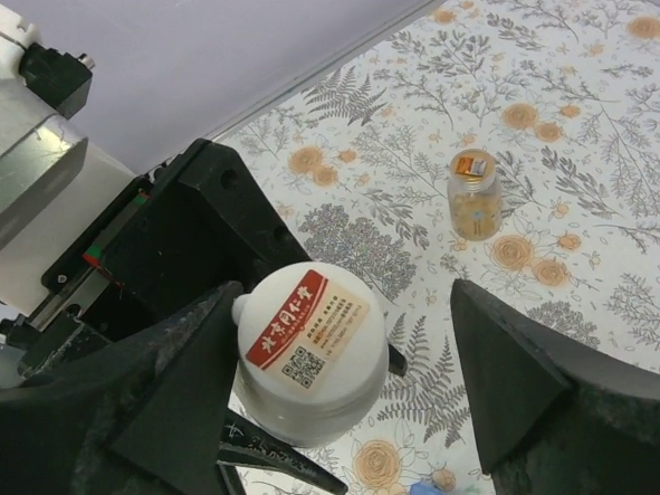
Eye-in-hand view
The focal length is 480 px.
[INFO] axial distance tip to the bottle @ [475, 190]: 224 millimeters
[INFO] the bottle @ [475, 190] sideways correction: right by 113 millimeters
